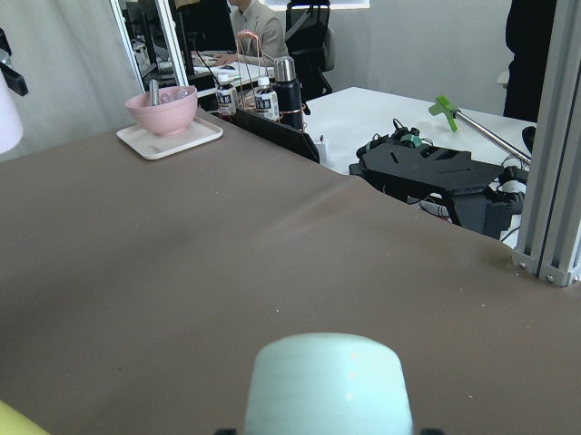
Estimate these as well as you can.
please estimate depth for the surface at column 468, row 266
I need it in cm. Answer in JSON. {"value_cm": 54.1}
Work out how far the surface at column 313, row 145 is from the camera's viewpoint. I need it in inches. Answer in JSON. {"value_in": 35.7}
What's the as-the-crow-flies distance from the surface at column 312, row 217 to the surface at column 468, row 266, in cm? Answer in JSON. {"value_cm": 25.6}
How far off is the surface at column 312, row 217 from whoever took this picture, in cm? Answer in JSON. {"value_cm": 69.7}
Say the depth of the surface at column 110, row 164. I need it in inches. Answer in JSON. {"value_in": 41.0}
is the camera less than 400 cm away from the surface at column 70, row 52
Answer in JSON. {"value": true}
